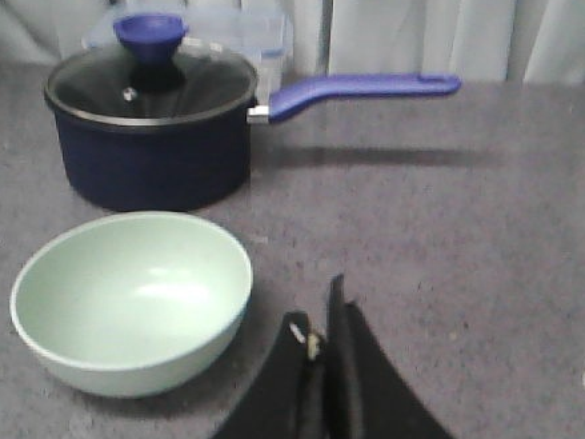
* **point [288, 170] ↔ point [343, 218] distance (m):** 0.085
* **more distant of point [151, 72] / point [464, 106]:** point [464, 106]
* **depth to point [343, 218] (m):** 0.537
